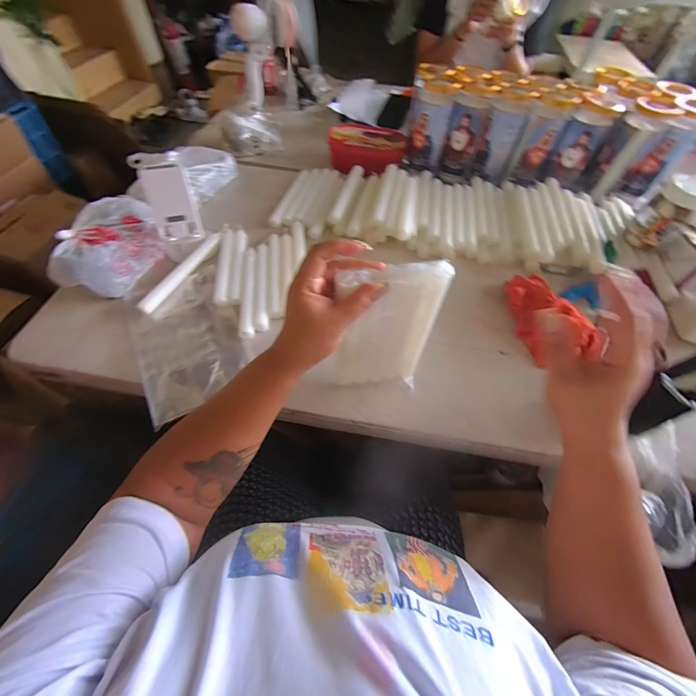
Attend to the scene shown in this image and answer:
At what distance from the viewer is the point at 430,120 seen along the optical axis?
656 millimetres

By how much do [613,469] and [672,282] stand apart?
500 millimetres

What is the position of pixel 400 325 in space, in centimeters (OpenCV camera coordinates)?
(5.9, -2.5, 34.5)

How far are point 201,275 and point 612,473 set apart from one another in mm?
609

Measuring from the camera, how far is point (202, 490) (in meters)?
0.293

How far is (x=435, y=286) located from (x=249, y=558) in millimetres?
280

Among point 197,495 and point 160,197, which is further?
point 160,197

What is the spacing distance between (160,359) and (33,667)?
0.348 meters

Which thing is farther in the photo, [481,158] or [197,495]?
[481,158]

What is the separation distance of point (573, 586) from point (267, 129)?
3.378 feet

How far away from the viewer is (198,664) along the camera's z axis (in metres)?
0.171

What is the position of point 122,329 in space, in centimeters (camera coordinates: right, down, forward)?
(-36.2, -2.9, 49.3)

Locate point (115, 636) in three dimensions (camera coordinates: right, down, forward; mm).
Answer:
(-142, 176, 187)

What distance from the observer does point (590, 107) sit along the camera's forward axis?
59.7 cm

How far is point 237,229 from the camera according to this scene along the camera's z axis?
61.5cm

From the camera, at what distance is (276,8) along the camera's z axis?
64.9 cm

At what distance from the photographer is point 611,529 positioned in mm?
252

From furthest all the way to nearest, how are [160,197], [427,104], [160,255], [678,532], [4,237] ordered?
1. [4,237]
2. [427,104]
3. [160,255]
4. [160,197]
5. [678,532]

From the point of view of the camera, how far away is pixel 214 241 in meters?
0.591

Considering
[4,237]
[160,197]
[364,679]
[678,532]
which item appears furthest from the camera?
[4,237]

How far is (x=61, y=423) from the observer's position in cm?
63.6

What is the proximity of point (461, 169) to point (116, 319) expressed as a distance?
0.771 m

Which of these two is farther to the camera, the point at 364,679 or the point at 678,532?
the point at 678,532
